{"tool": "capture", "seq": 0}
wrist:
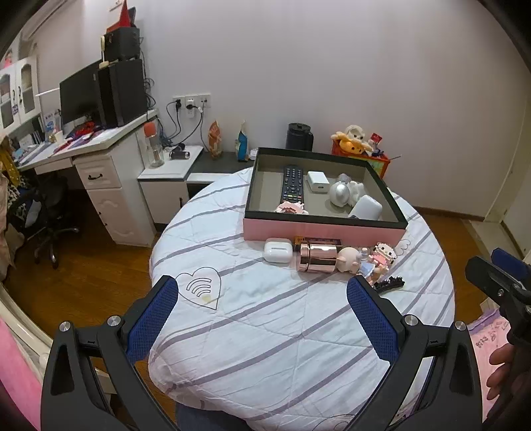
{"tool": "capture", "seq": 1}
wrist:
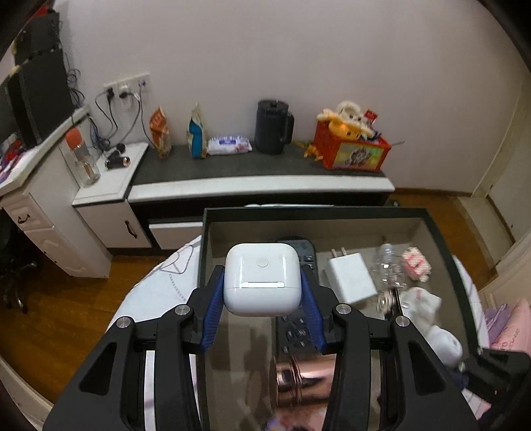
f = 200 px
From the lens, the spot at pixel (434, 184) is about 1.41 metres away.
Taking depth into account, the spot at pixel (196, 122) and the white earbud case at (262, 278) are 0.78 metres apart.
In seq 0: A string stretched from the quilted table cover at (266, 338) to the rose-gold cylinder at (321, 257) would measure 0.13 metres.
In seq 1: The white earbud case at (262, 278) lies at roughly 0.10 metres from the camera.
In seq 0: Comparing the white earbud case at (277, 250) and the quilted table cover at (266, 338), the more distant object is the white earbud case.
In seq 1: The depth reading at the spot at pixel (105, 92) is 0.59 metres.
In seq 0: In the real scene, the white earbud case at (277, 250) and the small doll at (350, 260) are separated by 0.11 metres, point to point.
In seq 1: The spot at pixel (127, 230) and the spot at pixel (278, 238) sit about 0.84 metres from each other.
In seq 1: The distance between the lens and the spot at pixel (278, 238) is 0.21 metres.
